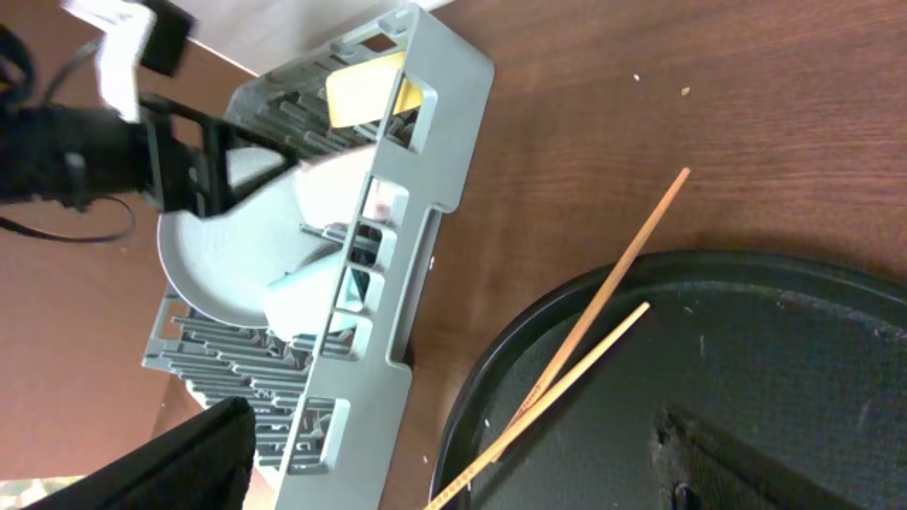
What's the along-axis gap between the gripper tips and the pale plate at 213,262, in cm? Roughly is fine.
Close to 35 cm.
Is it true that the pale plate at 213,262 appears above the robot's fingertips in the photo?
Yes.
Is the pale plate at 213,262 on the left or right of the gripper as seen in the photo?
Looks like left.
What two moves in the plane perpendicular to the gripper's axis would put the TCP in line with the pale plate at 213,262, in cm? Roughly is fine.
It's 24 cm to the left and 13 cm down.
